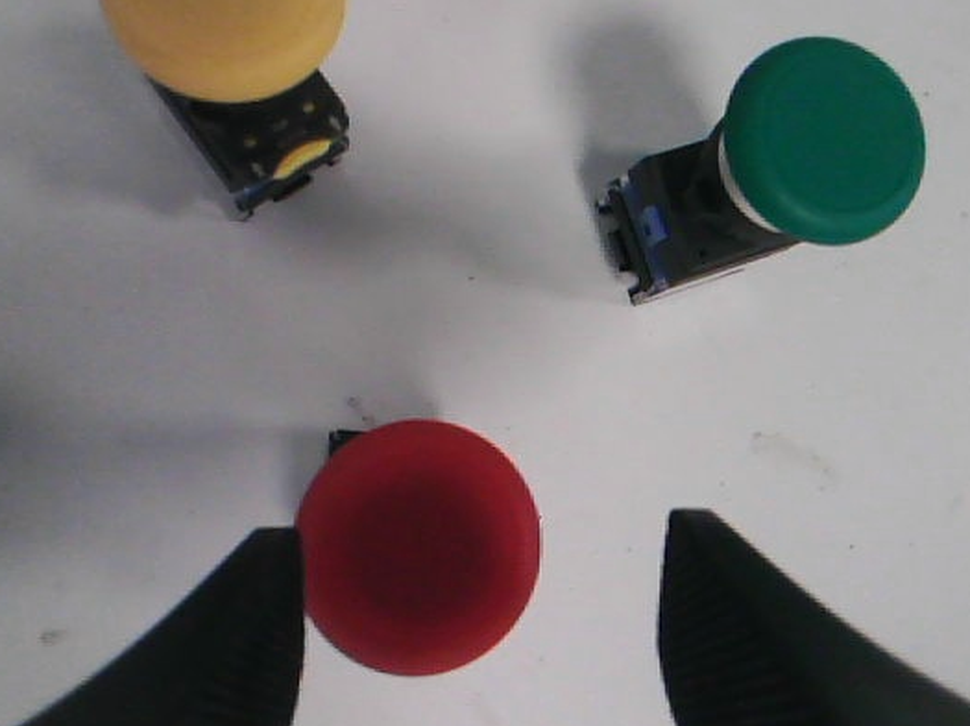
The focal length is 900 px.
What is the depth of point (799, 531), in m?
0.24
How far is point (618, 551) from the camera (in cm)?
23.2
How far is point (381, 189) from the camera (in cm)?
23.2
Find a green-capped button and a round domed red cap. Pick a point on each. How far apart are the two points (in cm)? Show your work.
Green-capped button: pixel (824, 132), depth ≈ 16.8 cm
Round domed red cap: pixel (418, 520), depth ≈ 15.3 cm
Difference in the image plane ≈ 10.0 cm
Depth difference = 16.8 − 15.3 = 1.5 cm
Distance = √(difference in the image plane² + depth difference²) = √(10.0² + 1.5²) = 10.1 cm
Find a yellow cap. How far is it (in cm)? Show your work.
Pixel: (224, 19)
Edge pixels: (108, 20), (342, 20)
Apparent span = 342 − 108 = 234 px
Real span ≈ 3.8 cm
Distance = focal length × real span ÷ apparent span = 900 × 3.8 ÷ 234 = 14.6 cm
